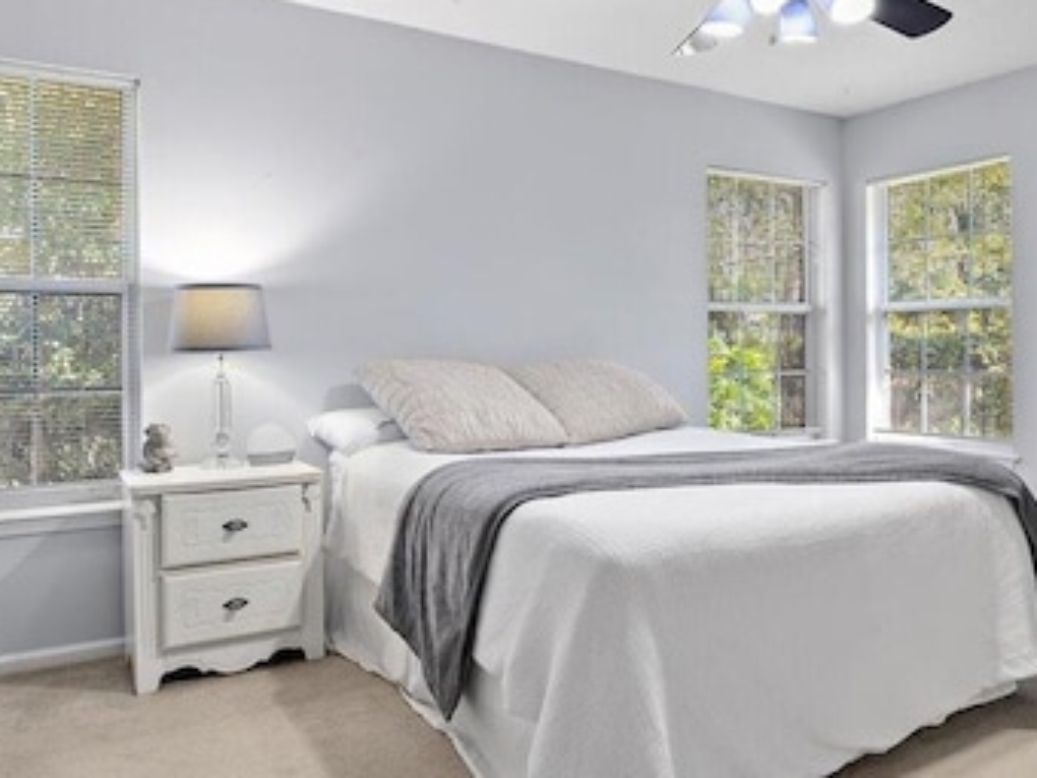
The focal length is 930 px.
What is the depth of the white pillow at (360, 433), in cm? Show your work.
Endpoints: (310, 437), (395, 424)
True size ≈ 32.5 cm
Size in pixels = √((395 − 310)² + (437 − 424)²) = 86 px
Distance from the camera = focal length × true size / size in pixels = 930 × 32.5 / 86 = 351.5 cm
